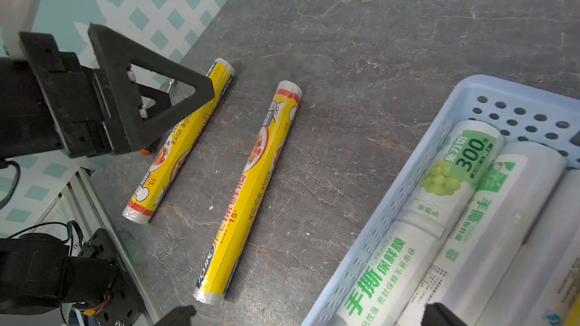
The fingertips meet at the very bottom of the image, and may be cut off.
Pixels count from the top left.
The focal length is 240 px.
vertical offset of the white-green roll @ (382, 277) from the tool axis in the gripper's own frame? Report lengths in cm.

Move 7.9 cm down.

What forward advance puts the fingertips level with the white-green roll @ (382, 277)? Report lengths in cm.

10.2 cm ahead.

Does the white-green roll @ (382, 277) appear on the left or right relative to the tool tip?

Right, judging by the image.

